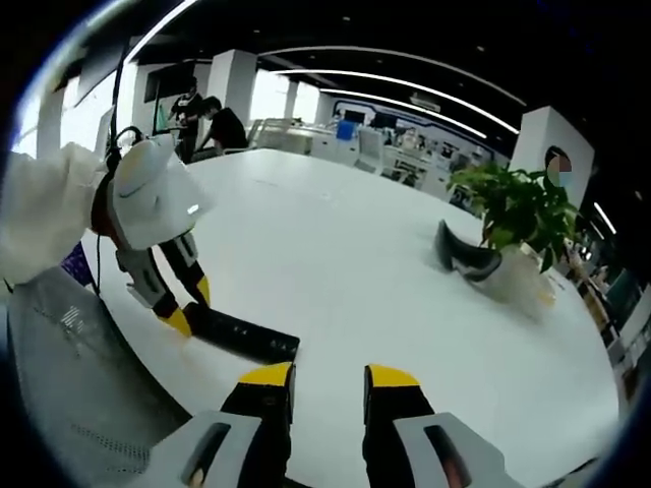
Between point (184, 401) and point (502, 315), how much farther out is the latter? around 18.4 cm
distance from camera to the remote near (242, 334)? around 21.2 cm
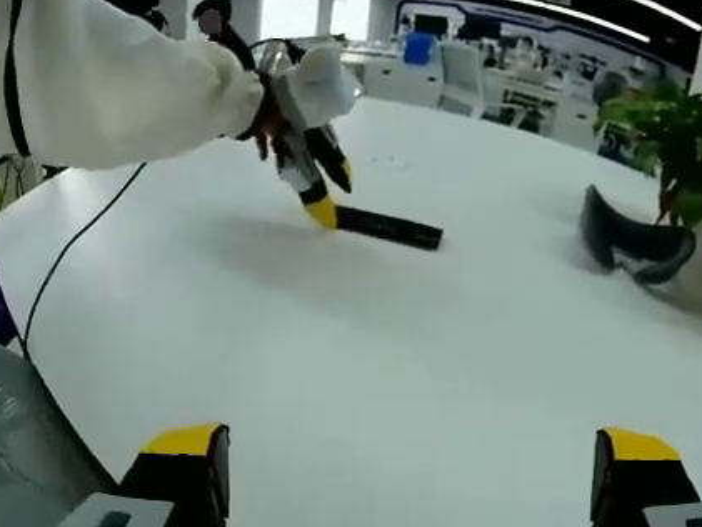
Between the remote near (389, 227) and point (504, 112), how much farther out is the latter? around 173.4 cm
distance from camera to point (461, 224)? around 44.0 cm
